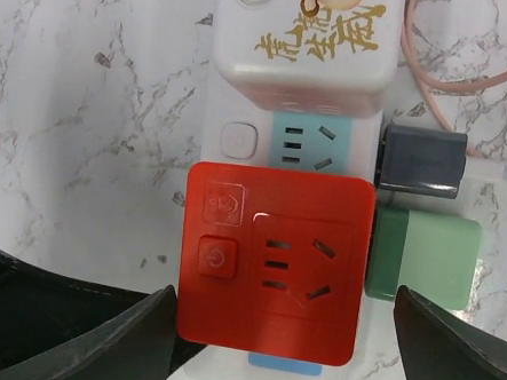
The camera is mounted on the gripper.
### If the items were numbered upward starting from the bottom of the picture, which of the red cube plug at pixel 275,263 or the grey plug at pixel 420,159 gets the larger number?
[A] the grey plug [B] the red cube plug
[A]

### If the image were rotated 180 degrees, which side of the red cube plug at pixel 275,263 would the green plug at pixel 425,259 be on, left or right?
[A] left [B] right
[A]

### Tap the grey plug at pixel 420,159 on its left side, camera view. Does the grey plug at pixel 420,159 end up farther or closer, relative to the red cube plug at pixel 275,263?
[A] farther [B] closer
[A]

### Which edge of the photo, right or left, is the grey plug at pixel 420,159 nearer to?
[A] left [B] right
[B]

